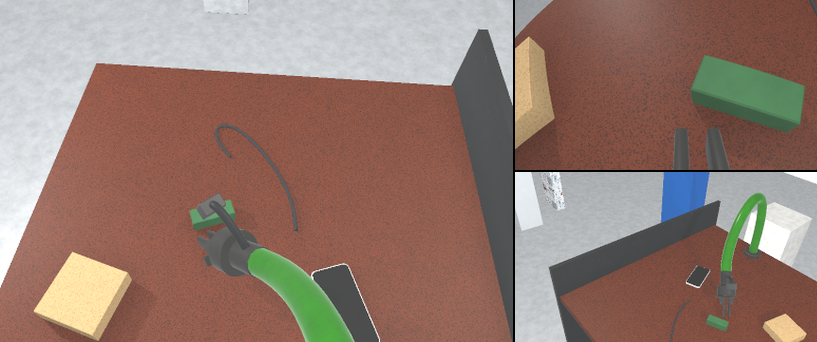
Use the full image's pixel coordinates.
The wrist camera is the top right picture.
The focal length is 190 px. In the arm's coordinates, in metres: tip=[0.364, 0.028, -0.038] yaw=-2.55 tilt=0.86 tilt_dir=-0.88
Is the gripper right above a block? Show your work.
Block: at (748, 93)
Spot straight below the gripper: (697, 143)
Error right in the picture ≈ 0.036 m
Error up in the picture ≈ 0.027 m
Picture right, in the arm's axes = (cos(yaw), sin(yaw)) = (cos(-2.55), sin(-2.55)) = (-0.830, -0.558)
Picture up, in the arm's axes = (-sin(yaw), cos(yaw)) = (0.558, -0.830)
Move = error right * picture right + error up * picture up = 0.036 * (-0.830, -0.558) + 0.027 * (0.558, -0.830) = (-0.015, -0.042) m
New position = tip + move = (0.364, 0.028) + (-0.015, -0.042) = (0.349, -0.014) m
Distance to move = sqrt((-0.015)^2 + (-0.042)^2) = 0.045 m
Lined up (within 0.02 m)? 0.045 >= 0.02, so no
